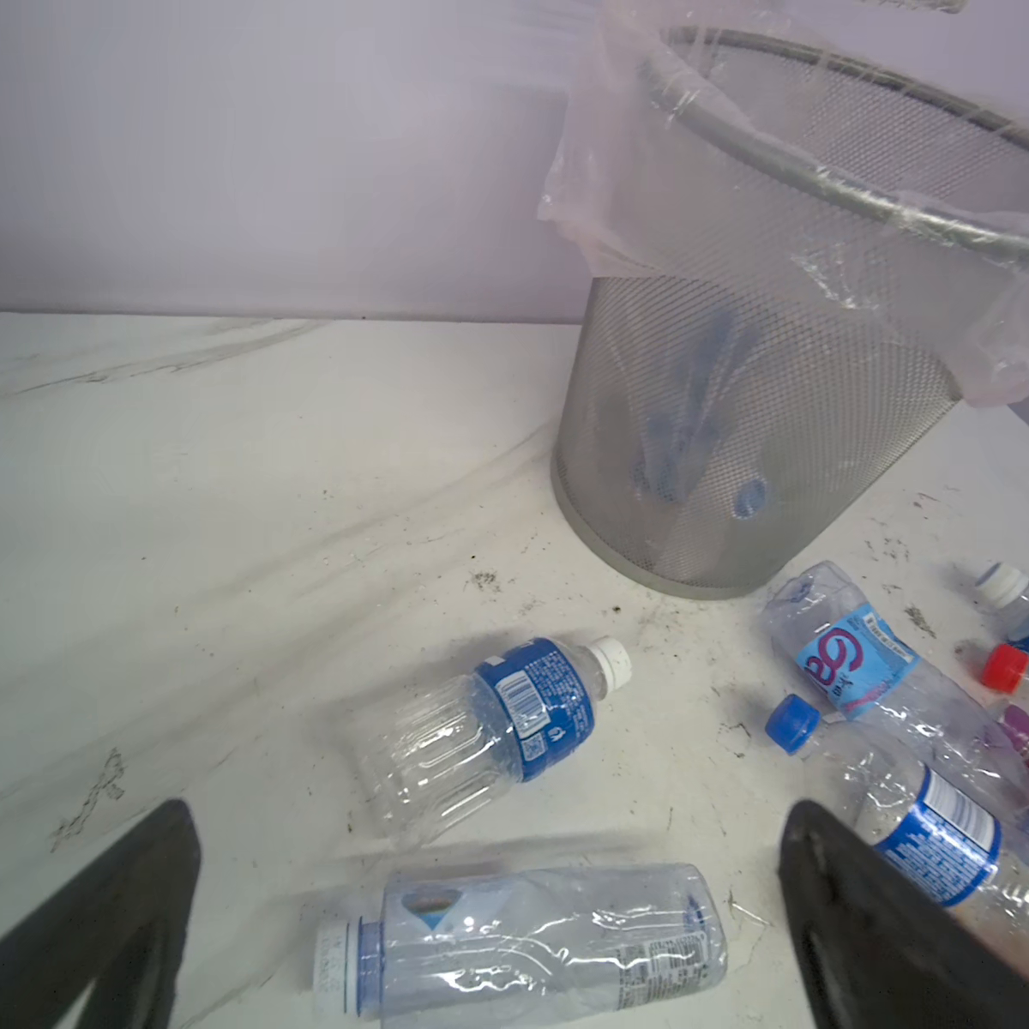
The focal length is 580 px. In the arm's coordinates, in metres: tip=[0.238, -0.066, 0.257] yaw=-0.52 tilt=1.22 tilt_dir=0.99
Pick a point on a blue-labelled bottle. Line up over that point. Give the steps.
Blue-labelled bottle: pixel (490, 721)
Spot straight below the gripper: (416, 993)
Offset right in the image ≈ 0.031 m
Offset up in the image ≈ 0.107 m
Image right, in the arm's axes = (cos(yaw), sin(yaw)) = (cos(-0.52), sin(-0.52)) = (0.868, -0.497)
Image up, in the arm's axes = (-sin(yaw), cos(yaw)) = (0.497, 0.868)
Move = offset right * image right + offset up * image up = 0.031 * (0.868, -0.497) + 0.107 * (0.497, 0.868) = (0.080, 0.077) m
New position = tip + move = (0.238, -0.066) + (0.080, 0.077) = (0.318, 0.011) m
Length of the move = sqrt(0.080^2 + 0.077^2) = 0.111 m
Lined up already (within 0.02 m)? 0.111 >= 0.02, so no
